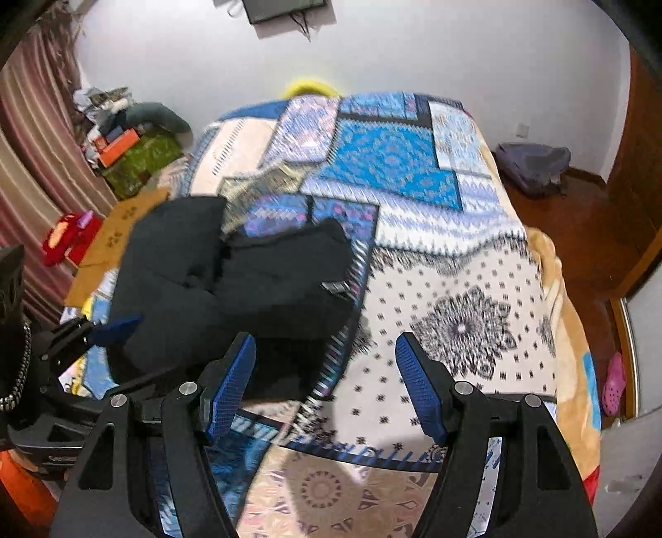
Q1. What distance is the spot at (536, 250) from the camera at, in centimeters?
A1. 24.9 centimeters

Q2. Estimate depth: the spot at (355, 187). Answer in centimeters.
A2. 38.2 centimeters

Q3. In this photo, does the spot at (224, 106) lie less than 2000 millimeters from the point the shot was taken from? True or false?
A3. True

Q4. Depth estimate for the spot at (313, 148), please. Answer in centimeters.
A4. 51.9 centimeters

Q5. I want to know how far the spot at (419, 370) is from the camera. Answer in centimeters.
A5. 8.5 centimeters

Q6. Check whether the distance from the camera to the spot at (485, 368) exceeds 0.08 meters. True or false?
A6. True

